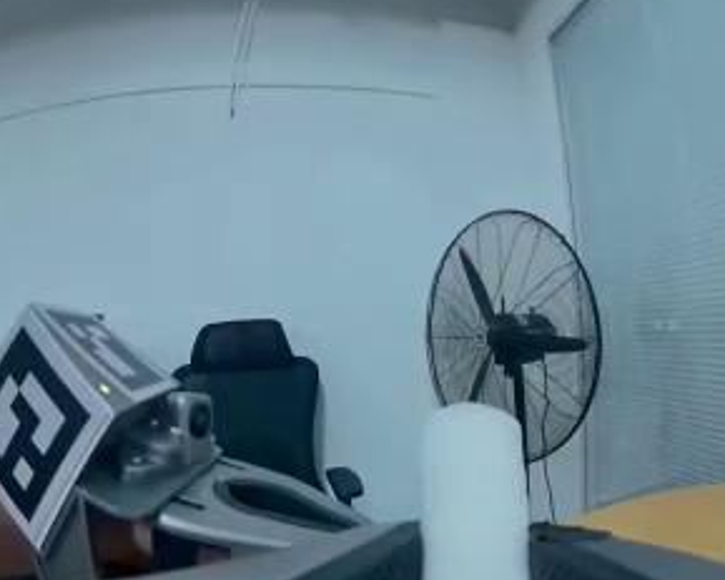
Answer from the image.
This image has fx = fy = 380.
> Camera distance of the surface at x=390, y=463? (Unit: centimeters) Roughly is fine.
It's about 144 centimeters away.
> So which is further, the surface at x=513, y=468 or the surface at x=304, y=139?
Probably the surface at x=304, y=139.
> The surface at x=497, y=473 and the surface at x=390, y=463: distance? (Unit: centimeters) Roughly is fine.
About 149 centimeters apart.
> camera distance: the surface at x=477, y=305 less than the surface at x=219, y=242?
yes
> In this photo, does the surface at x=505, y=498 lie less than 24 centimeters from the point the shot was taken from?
yes
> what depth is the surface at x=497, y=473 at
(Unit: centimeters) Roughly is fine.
I'd estimate 10 centimeters.
